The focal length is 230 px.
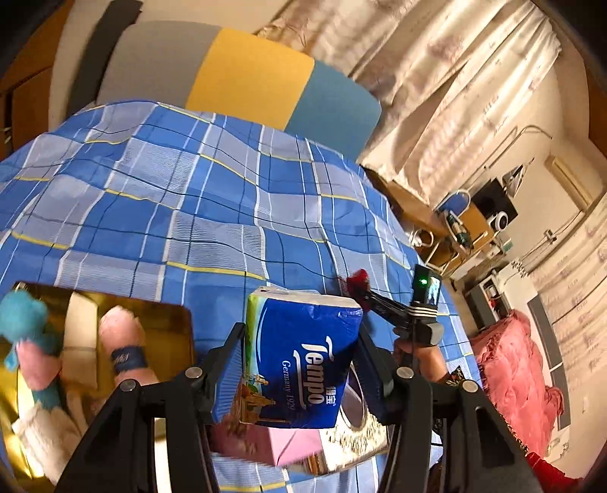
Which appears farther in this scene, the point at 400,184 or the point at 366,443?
the point at 400,184

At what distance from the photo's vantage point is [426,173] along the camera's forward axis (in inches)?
47.99

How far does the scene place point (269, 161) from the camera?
2.135 feet

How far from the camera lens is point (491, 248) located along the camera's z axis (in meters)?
1.705

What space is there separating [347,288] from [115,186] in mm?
517

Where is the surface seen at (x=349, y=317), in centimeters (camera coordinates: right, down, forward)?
(2.2, 2.3, 9.9)

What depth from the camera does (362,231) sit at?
617 mm

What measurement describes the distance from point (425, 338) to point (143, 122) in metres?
0.724

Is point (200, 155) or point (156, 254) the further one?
point (200, 155)

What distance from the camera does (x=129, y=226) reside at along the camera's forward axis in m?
0.310

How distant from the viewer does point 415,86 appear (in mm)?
748

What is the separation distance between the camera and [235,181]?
0.515 m

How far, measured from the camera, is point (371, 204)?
70.9 cm

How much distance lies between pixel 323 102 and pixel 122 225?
2.661 ft

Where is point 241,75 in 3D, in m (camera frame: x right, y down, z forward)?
(-0.193, -0.648, 0.585)

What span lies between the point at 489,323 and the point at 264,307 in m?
2.896

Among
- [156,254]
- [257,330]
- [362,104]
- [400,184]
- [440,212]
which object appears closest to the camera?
[257,330]

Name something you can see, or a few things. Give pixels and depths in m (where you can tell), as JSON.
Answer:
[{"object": "pink sock", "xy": [121, 337], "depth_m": 0.192}, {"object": "gold box", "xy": [163, 322], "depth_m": 0.260}, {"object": "pink box", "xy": [288, 443], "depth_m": 0.142}, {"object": "silver patterned box", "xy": [356, 428], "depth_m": 0.199}, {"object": "blue plush", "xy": [22, 314]}, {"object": "blue Tempo tissue pack", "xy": [299, 368], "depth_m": 0.099}]
